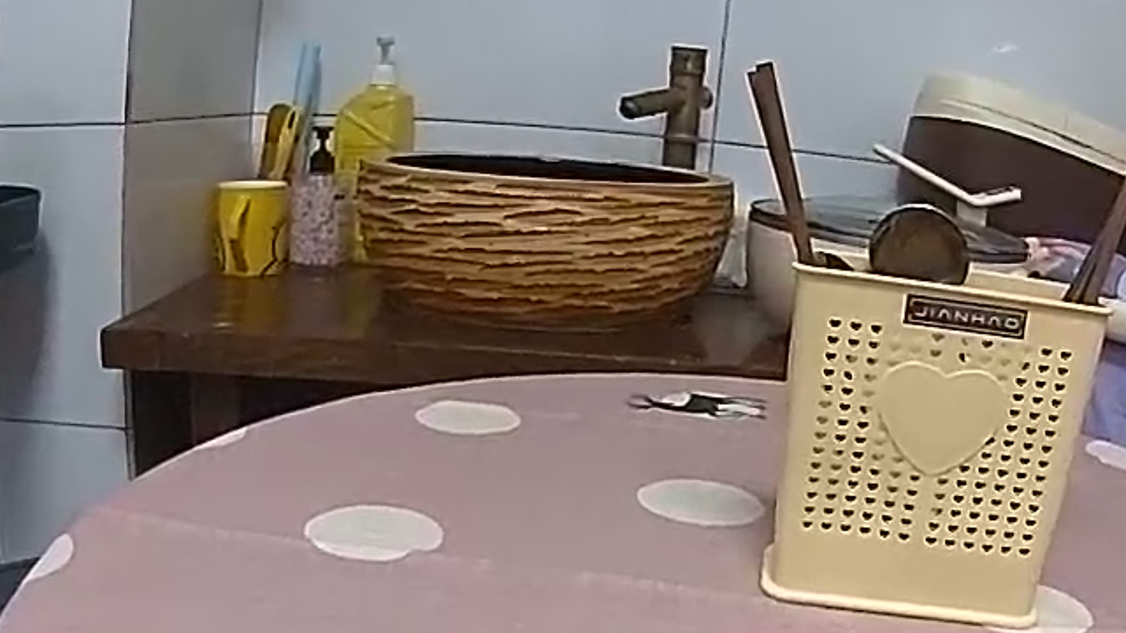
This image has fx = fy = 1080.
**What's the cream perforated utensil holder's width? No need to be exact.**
13 centimetres

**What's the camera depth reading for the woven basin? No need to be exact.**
92 centimetres

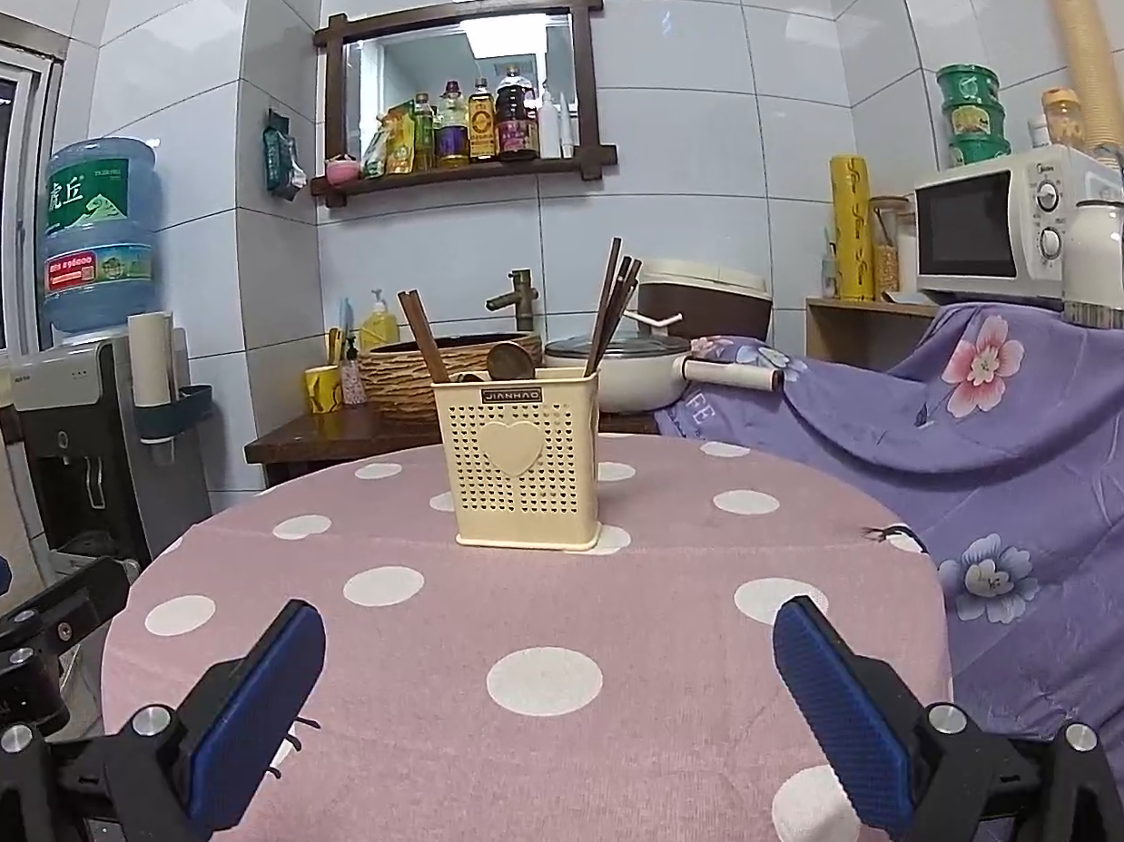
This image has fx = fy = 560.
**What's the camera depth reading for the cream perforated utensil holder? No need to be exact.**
48 centimetres

